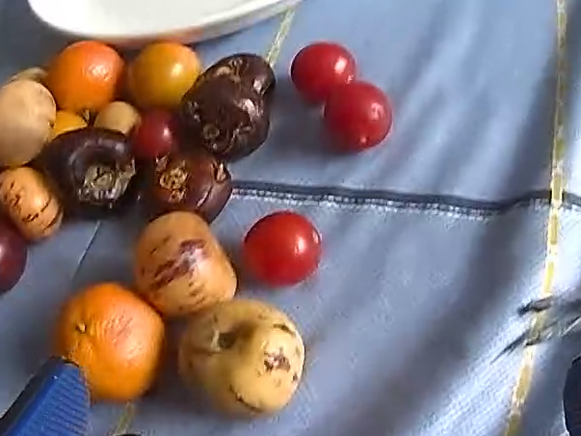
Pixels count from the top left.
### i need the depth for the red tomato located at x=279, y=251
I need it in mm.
231 mm

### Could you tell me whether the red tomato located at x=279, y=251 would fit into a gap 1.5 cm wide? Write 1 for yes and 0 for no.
0

